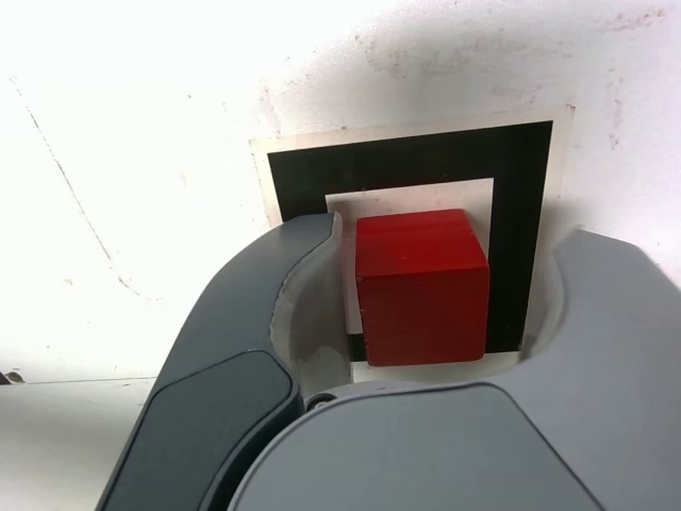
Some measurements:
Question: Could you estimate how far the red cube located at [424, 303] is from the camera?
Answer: roughly 0.131 metres

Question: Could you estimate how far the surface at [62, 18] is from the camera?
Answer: roughly 0.127 metres

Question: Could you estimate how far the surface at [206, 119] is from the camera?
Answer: roughly 0.142 metres

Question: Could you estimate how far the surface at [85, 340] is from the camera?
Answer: roughly 0.203 metres

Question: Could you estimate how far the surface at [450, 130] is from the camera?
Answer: roughly 0.140 metres

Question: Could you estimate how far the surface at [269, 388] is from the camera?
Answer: roughly 0.070 metres

